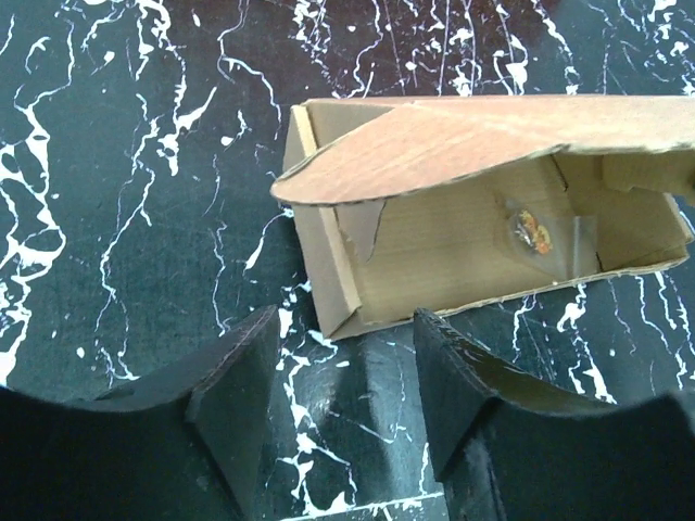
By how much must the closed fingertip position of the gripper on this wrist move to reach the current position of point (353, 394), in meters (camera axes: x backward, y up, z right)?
(-0.055, -0.043, 0.004)

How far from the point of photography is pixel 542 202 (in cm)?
26.2

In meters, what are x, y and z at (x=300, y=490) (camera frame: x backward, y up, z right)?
(-0.186, -0.100, -0.022)

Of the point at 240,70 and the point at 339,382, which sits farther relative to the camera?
the point at 240,70

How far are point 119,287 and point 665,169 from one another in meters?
0.27

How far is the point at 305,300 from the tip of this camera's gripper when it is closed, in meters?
0.07

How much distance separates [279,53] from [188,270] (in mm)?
156

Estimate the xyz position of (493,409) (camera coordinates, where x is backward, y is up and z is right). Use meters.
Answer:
(-0.071, -0.025, 0.024)

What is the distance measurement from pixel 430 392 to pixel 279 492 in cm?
10.3

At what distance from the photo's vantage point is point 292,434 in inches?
7.61

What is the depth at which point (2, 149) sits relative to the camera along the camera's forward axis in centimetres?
21.9

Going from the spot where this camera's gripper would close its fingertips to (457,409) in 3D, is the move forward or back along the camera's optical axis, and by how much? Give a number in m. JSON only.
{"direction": "back", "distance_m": 0.056}

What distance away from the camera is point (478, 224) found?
0.25 meters

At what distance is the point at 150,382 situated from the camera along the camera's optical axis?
0.08 m

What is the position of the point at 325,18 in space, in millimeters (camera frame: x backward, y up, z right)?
(-289, 169, -16)

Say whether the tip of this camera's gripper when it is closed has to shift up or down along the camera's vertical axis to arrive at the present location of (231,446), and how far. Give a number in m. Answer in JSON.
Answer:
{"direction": "down", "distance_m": 0.023}

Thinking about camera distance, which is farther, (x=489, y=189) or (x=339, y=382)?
(x=489, y=189)

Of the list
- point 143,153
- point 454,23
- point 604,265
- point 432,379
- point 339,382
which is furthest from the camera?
point 454,23

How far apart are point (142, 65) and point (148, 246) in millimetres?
119

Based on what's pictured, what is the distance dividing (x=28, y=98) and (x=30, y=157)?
1.55 inches

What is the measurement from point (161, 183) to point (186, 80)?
0.07 meters

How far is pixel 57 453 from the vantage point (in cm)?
4.4

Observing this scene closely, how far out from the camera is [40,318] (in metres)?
0.19

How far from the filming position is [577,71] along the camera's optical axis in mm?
312

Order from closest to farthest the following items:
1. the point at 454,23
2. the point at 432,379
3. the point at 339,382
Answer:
the point at 432,379 < the point at 339,382 < the point at 454,23

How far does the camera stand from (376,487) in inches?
7.52

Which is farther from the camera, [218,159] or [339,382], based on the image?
[218,159]
